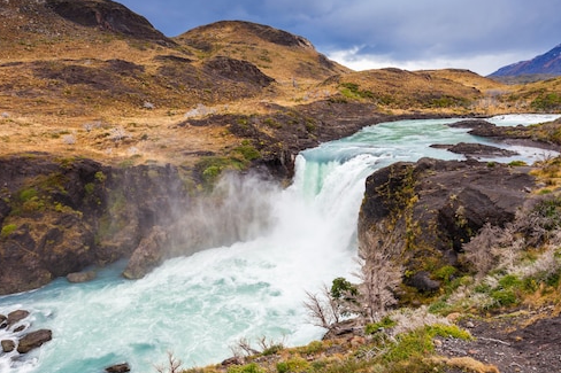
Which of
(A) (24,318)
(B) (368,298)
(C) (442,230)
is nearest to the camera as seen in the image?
(B) (368,298)

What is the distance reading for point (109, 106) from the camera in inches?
2089

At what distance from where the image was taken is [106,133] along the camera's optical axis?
3889cm

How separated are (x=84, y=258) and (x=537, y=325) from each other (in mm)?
28961

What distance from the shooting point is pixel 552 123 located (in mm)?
44631

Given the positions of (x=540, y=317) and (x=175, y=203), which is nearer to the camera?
(x=540, y=317)

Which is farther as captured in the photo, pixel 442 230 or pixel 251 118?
pixel 251 118

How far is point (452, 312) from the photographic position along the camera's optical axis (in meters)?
12.5

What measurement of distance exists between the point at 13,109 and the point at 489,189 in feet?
163

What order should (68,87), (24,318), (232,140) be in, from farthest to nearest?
1. (68,87)
2. (232,140)
3. (24,318)

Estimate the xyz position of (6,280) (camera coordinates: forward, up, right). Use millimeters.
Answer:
(25161, -6285, -18199)

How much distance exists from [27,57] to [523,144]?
7583cm

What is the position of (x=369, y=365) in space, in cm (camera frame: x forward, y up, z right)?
(823, -421, 210)

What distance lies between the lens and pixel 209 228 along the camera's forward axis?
31.7m

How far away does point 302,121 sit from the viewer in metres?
52.8

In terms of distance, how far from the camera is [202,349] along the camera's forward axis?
63.9 ft

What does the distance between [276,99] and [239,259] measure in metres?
50.2

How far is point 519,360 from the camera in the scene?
25.6 feet

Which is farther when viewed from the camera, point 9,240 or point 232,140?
point 232,140

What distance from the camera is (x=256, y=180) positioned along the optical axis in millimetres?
34630

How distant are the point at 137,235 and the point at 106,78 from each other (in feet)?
129

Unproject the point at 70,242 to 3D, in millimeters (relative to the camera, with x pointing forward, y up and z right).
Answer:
(27606, -4167, -15449)

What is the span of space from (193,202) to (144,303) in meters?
9.83
